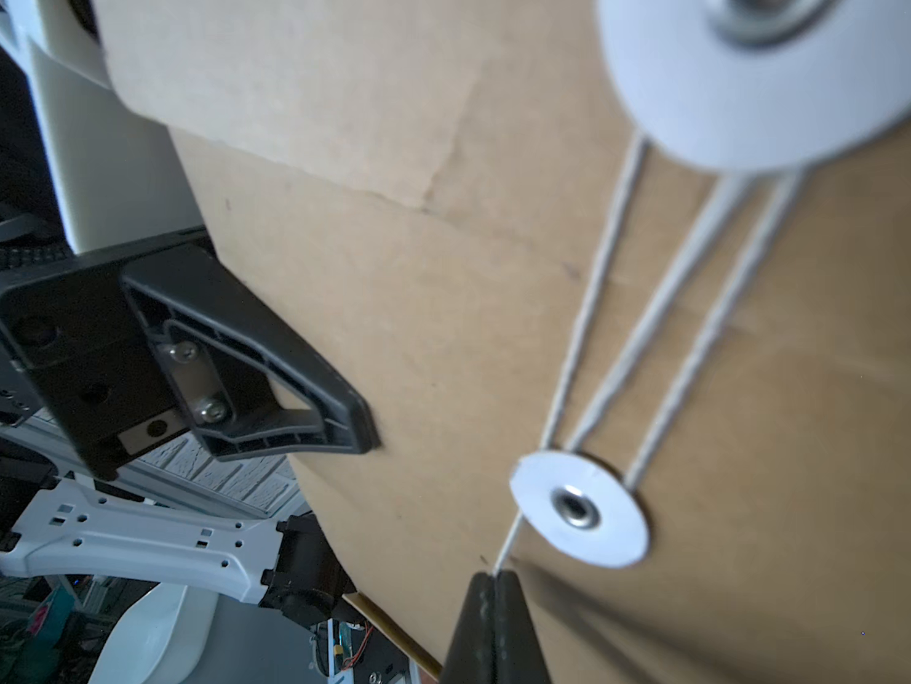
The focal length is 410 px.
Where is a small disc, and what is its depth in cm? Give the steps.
Pixel: (576, 503)
Edges: (526, 456), (636, 561)
Apparent span = √((636 − 526)² + (561 − 456)²) = 152 px
Real span ≈ 2.4 cm
Distance from the camera = focal length × real span ÷ apparent span = 410 × 2.4 ÷ 152 = 6.5 cm
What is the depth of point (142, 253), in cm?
12.2
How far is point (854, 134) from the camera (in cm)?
3.2
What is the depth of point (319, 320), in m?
0.091
